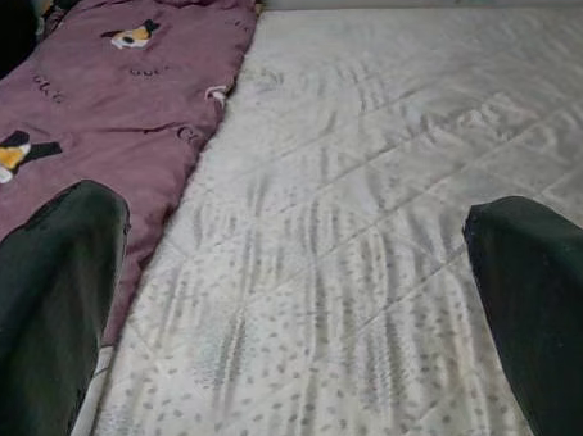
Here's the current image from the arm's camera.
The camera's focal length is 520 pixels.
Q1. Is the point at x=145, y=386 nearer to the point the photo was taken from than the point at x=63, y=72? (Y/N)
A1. Y.

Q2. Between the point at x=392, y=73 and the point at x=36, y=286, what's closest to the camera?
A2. Depth-wise, of the point at x=392, y=73 and the point at x=36, y=286, the nearer is the point at x=36, y=286.

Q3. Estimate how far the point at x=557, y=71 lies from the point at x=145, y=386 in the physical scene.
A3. Straight-line distance, the point at x=145, y=386 to the point at x=557, y=71: 86.1 cm.

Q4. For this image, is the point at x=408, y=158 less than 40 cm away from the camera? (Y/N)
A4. N.

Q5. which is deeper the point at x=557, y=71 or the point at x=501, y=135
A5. Out of the point at x=557, y=71 and the point at x=501, y=135, the one further from the camera is the point at x=557, y=71.

